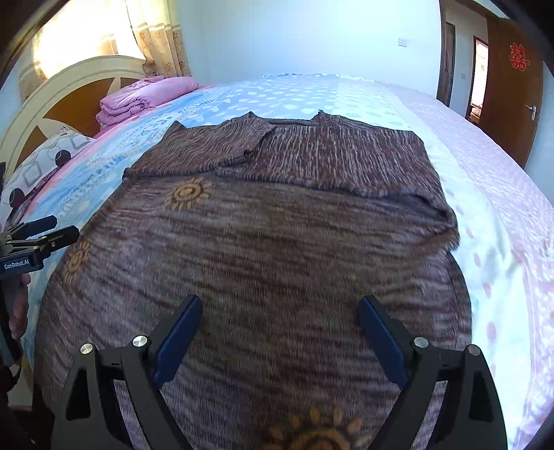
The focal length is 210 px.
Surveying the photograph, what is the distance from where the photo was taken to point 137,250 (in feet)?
0.478

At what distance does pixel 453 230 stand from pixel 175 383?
0.221 m

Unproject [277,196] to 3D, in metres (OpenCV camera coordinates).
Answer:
(-0.001, -0.035, 0.169)

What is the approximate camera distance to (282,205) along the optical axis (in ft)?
0.531

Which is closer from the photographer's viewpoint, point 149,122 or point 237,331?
point 237,331

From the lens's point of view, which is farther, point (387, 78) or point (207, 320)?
point (387, 78)

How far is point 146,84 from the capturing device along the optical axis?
2.801 feet

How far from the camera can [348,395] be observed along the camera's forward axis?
79 millimetres

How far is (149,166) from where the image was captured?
24.5 centimetres

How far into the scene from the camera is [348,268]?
0.405 feet

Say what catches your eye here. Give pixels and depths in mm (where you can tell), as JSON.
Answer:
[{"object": "headboard", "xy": [69, 97]}, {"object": "brown sweater", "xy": [263, 249], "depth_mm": 137}]

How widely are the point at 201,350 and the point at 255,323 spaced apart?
3.4cm

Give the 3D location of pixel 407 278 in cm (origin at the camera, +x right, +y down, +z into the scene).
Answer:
(8.0, 2.3, 11.3)

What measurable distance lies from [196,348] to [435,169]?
302mm

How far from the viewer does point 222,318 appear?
0.110m

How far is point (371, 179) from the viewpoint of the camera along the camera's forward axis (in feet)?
0.577

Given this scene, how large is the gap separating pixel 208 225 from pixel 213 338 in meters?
0.086

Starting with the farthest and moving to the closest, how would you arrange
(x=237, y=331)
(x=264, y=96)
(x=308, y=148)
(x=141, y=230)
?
(x=264, y=96) > (x=308, y=148) > (x=141, y=230) > (x=237, y=331)
